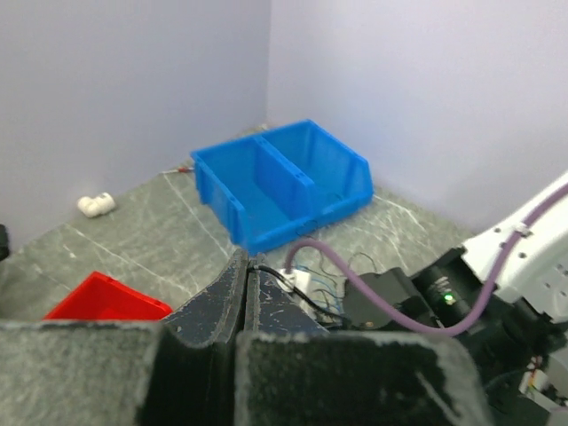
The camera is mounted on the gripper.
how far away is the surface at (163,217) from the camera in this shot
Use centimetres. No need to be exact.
Roughly 78 centimetres from the viewpoint.
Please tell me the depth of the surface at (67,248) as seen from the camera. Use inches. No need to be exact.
Maybe 28 inches.
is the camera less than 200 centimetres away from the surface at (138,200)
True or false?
true
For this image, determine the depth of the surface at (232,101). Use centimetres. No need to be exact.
That's 97 centimetres.
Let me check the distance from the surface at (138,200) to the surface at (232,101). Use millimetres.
352 millimetres
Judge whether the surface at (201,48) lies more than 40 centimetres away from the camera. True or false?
true
